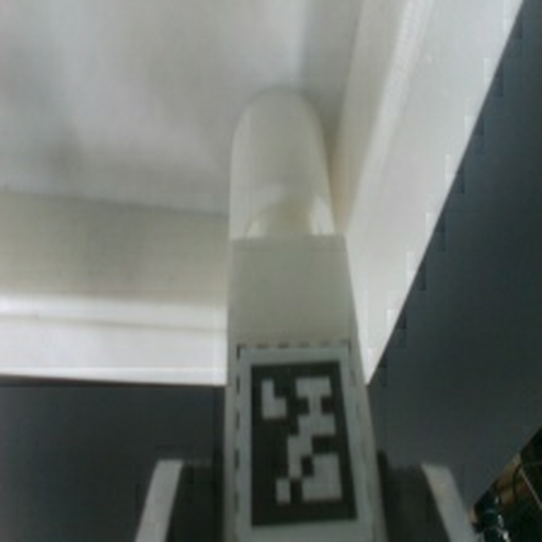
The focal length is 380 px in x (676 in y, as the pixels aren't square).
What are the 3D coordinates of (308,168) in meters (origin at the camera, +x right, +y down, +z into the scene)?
(0.010, -0.016, 0.111)

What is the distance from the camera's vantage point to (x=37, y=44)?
0.366ft

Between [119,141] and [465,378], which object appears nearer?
[119,141]

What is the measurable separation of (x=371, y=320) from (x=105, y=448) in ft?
0.589

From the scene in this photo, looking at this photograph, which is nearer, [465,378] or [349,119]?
[349,119]

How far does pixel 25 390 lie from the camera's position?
0.664 ft

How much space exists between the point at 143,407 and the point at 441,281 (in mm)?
162

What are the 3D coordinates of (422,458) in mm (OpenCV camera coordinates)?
(103, 76, 269)

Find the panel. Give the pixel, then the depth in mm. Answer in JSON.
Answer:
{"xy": [110, 243], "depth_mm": 132}

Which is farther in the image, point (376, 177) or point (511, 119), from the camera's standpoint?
point (511, 119)

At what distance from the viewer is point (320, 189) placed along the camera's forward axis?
0.363 ft

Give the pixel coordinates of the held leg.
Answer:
(291,267)

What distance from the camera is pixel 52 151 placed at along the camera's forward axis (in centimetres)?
12.8

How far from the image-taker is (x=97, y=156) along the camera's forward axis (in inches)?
5.11

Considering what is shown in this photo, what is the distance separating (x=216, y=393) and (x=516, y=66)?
16.3 cm

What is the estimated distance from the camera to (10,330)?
12.7cm

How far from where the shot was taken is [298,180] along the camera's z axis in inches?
4.23

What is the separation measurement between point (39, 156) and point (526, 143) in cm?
17.4

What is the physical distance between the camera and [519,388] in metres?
0.230
